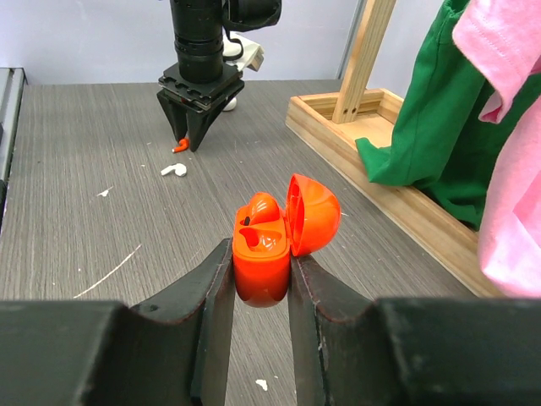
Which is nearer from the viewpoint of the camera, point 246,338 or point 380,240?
point 246,338

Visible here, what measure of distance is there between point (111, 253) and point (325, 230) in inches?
11.14

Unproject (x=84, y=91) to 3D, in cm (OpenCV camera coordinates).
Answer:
(-31.6, -20.1, 57.4)

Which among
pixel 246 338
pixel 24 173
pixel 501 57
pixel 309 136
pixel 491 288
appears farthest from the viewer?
pixel 309 136

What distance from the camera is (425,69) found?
12.57 inches

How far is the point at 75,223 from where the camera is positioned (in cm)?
35.2

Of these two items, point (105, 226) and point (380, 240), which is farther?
point (380, 240)

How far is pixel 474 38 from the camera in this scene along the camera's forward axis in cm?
22.1

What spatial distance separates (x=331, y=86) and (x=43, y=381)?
0.825m

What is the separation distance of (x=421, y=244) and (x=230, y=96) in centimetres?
31.9

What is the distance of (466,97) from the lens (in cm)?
32.7

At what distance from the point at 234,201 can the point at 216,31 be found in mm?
198

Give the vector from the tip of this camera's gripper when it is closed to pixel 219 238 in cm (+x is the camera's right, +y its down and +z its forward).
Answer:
(-5.0, 1.7, 22.0)

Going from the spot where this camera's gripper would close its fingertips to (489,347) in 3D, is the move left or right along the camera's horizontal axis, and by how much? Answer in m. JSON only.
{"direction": "right", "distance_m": 0.023}

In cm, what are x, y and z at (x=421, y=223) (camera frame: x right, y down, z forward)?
(18.9, 2.1, 40.1)

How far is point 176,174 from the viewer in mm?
441

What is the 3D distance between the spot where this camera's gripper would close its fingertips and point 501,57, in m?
0.206

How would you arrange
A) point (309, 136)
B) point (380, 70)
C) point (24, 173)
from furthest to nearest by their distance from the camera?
point (380, 70)
point (309, 136)
point (24, 173)

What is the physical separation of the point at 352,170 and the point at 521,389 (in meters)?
0.468

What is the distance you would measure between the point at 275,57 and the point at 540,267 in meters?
0.680

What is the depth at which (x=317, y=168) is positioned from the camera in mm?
504

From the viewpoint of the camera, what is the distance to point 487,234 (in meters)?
0.288

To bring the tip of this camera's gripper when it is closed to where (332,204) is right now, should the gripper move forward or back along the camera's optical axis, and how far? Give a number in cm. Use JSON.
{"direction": "back", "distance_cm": 3.2}

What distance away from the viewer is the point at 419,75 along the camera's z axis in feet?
1.067

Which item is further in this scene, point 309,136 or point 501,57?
point 309,136

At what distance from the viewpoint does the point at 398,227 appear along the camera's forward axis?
43.0 cm

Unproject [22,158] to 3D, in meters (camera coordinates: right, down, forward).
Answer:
(-0.311, -0.061, 0.419)
